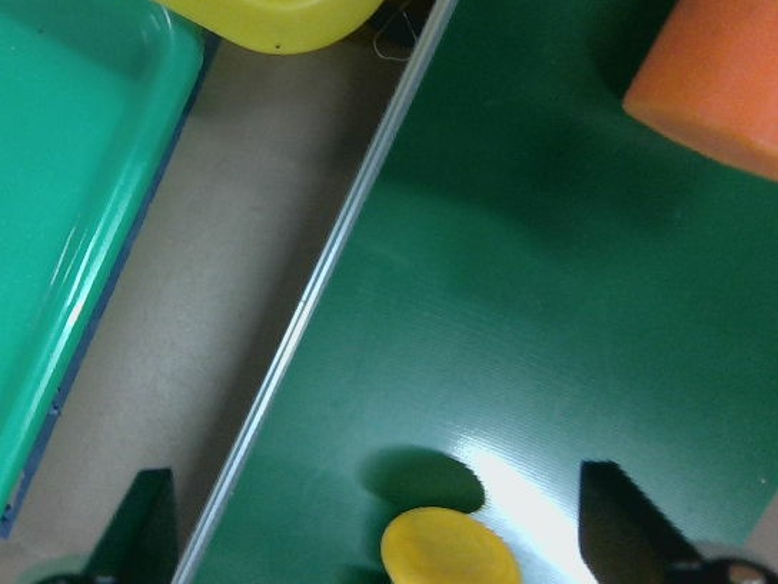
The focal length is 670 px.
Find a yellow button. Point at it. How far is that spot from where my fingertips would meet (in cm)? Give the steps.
Where the fingertips would meet: at (372, 480), depth ≈ 16.0 cm
Yellow button: at (432, 544), depth ≈ 19.3 cm
Forward = object depth - fingertip depth = 19.3 - 16.0 = 3.3 cm
Right of the fingertips ≈ 2.0 cm
Down from the fingertips ≈ 3.1 cm
Total distance = √(forward² + right² + down²) = √(3.3² + 2.0² + 3.1²) = 4.9 cm
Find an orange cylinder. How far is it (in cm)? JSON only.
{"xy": [702, 89], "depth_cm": 14.3}
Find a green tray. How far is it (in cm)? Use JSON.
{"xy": [26, 83], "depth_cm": 23.0}
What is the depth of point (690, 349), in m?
0.188
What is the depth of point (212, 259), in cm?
24.8
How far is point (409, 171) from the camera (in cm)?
17.5
